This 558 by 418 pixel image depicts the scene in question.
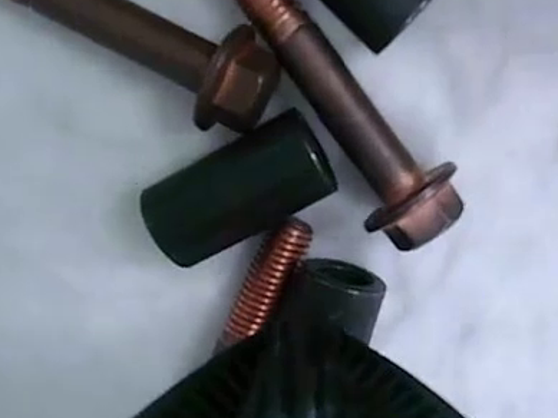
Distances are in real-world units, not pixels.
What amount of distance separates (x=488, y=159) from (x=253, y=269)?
0.173 feet

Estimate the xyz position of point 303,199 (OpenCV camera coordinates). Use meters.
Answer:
(0.004, -0.002, 0.119)

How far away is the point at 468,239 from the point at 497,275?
0.010 metres

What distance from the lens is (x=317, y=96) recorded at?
0.386 feet

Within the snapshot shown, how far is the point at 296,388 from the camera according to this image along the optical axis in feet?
0.369

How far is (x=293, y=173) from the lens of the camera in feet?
0.379

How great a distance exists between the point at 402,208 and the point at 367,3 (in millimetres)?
35

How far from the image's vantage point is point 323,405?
0.360 ft

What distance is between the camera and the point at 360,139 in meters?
0.117

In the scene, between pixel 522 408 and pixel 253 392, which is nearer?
pixel 253 392

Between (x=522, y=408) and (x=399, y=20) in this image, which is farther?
(x=522, y=408)

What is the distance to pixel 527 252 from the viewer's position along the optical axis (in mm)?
132

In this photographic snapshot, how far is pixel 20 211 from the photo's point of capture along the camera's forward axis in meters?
0.143

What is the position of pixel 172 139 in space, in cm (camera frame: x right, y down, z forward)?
(-2.2, -1.4, 13.6)

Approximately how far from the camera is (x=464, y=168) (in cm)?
13.0

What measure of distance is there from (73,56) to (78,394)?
7.4 cm

